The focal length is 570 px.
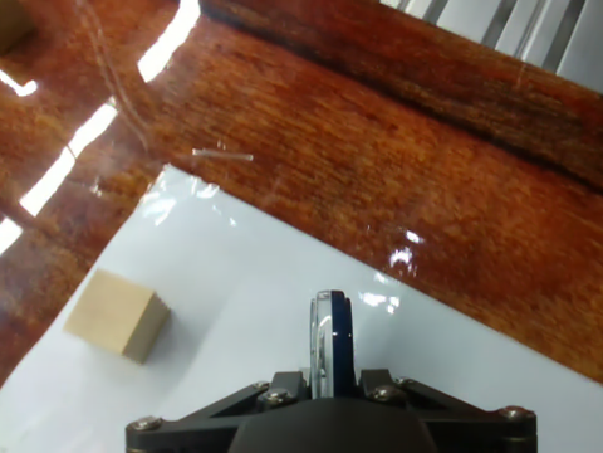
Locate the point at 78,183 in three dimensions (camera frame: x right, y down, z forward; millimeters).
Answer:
(-121, -24, 321)

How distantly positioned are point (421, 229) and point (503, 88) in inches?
4.18

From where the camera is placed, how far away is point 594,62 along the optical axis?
338 mm

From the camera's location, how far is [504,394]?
0.872ft

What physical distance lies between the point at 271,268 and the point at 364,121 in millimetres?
103

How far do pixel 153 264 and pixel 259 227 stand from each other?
0.188 feet

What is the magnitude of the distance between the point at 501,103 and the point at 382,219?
10.5 centimetres

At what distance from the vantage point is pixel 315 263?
0.30 meters

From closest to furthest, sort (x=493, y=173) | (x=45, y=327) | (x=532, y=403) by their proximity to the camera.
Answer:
(x=532, y=403) < (x=45, y=327) < (x=493, y=173)

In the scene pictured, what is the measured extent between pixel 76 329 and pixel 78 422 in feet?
0.15

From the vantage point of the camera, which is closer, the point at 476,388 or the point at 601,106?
the point at 476,388

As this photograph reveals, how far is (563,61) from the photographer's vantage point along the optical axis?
1.113 ft

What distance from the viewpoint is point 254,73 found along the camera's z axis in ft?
1.13

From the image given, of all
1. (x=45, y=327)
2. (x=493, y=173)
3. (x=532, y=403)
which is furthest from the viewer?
(x=493, y=173)

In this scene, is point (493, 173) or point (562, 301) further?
point (493, 173)

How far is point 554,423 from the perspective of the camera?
260 millimetres

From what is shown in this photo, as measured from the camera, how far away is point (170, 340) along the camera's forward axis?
0.28 meters

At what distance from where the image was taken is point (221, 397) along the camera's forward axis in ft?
0.90

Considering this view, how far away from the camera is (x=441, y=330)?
0.28 meters

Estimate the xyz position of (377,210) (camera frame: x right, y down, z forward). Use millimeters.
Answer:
(41, -9, 306)

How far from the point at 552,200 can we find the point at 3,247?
0.29 meters

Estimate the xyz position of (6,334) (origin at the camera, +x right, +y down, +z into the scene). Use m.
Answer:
(-0.143, 0.052, 0.290)
